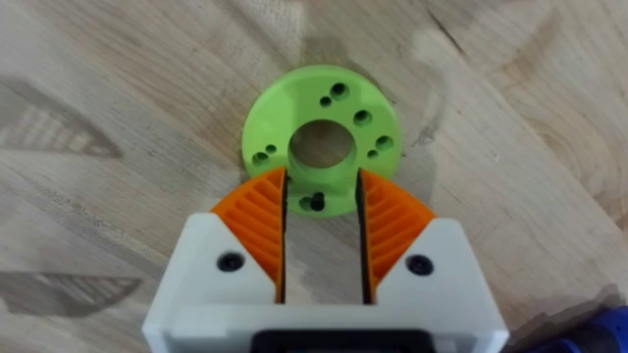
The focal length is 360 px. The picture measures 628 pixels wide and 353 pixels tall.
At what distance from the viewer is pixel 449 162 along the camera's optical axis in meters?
0.223

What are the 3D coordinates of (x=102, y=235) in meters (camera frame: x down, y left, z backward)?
(0.043, 0.145, -0.241)

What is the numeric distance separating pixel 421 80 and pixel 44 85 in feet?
0.681

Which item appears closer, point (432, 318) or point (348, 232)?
point (432, 318)

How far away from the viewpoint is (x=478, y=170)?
0.740 feet

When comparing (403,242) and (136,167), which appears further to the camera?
(136,167)

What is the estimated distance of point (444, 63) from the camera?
0.196m

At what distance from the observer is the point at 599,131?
0.217 metres

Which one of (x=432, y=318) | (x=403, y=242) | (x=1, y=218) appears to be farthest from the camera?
(x=1, y=218)

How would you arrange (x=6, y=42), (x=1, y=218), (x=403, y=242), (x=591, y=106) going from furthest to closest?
1. (x=1, y=218)
2. (x=591, y=106)
3. (x=6, y=42)
4. (x=403, y=242)

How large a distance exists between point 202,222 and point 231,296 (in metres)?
0.036

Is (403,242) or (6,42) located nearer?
(403,242)

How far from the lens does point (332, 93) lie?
0.187 meters

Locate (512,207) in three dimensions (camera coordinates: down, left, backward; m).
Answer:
(0.024, -0.130, -0.239)

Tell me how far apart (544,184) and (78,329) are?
35.6 centimetres

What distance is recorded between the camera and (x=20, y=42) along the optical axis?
186 millimetres

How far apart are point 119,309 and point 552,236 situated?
32.1 cm

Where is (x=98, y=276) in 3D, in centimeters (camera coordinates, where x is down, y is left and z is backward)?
(7.5, 15.7, -25.7)

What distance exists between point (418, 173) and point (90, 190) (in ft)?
0.679

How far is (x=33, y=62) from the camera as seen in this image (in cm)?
19.1

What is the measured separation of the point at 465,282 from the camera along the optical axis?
0.111 metres

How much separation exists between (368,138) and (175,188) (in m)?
0.125

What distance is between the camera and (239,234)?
0.432 ft
